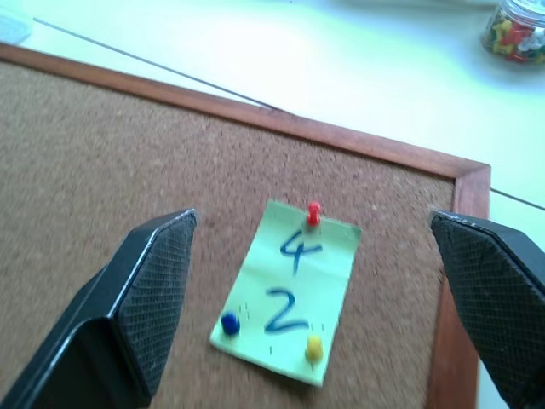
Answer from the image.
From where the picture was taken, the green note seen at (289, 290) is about 15.8 cm away.
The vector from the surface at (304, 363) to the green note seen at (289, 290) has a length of 3.3 cm.
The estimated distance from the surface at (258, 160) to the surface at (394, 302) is 10.9 cm.
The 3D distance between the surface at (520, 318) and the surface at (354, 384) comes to 9.0 cm.
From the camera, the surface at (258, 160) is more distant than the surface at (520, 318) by 14.1 cm.
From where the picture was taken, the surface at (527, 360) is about 6.1 cm away.
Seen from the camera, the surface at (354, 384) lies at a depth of 13.5 cm.
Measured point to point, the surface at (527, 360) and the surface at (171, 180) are 17.7 cm apart.
